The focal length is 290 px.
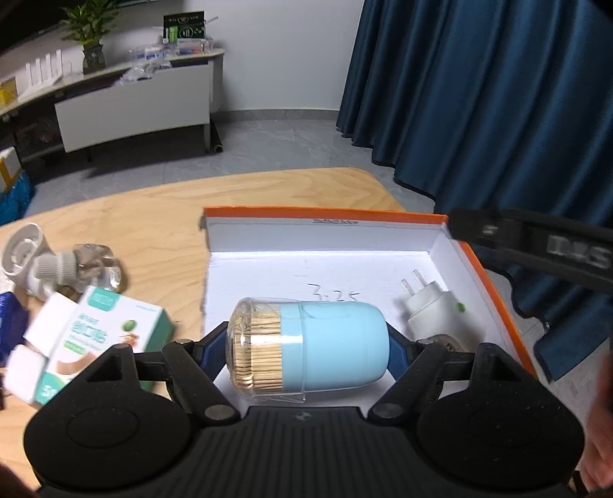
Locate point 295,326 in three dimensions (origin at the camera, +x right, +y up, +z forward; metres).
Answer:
(-0.004, -0.024, 0.113)

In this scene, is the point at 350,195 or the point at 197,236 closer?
the point at 197,236

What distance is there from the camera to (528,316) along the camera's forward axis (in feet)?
2.362

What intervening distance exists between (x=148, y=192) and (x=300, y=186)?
0.181 m

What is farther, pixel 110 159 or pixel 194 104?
pixel 110 159

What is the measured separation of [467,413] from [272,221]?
0.193 meters

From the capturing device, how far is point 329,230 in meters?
0.236

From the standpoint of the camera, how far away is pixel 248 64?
1108mm

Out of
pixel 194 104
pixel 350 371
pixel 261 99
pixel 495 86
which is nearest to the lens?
pixel 350 371

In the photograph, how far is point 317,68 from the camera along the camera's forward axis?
1.223 metres

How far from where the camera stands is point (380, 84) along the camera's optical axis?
3.456 ft

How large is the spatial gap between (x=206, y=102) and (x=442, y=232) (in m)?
0.906

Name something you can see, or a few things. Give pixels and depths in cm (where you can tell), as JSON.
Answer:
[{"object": "clear bottle", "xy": [58, 261]}, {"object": "wooden table", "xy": [153, 215], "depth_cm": 26.4}, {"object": "white block", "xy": [19, 374]}, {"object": "light-blue toothpick holder", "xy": [308, 349], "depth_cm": 10.9}, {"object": "green-white plaster box", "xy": [100, 337], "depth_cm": 14.1}]

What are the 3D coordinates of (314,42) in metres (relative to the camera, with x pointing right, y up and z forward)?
(0.042, 1.099, 1.101)

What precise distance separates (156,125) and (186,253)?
847mm

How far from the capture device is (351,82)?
1182 millimetres

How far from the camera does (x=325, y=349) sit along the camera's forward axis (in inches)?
4.35

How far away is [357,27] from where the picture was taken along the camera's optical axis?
1072mm
